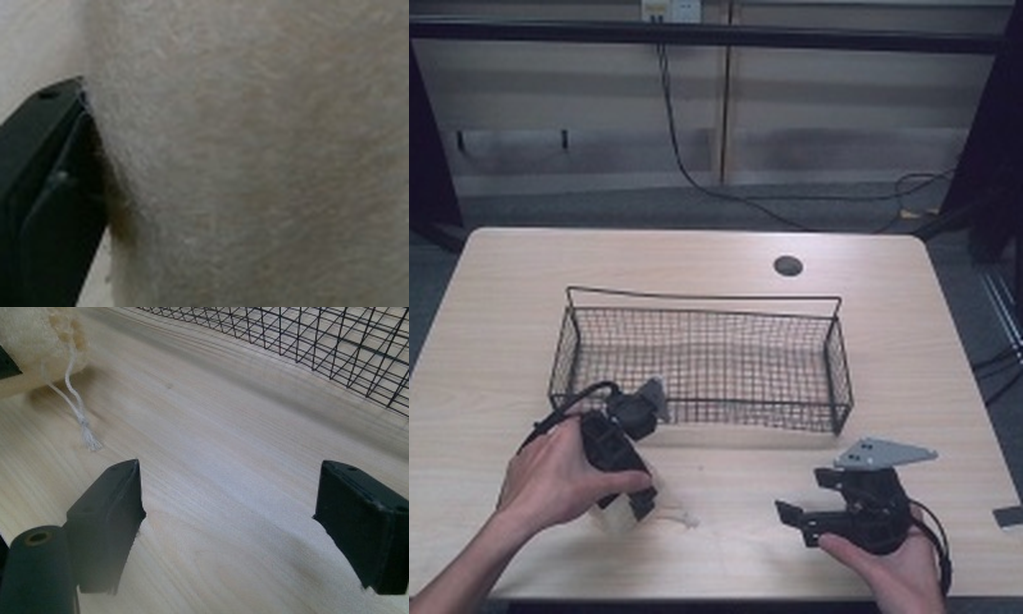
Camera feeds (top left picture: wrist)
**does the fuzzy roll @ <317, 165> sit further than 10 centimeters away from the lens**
No

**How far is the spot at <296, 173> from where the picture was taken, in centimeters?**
About 7.2 centimeters from the camera.

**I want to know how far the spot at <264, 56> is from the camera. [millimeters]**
Its depth is about 68 millimeters.

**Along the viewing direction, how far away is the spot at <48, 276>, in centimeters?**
Maybe 7.7 centimeters.

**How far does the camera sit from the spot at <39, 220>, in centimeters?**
Its depth is about 7.3 centimeters.

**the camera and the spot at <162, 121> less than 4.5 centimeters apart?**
No

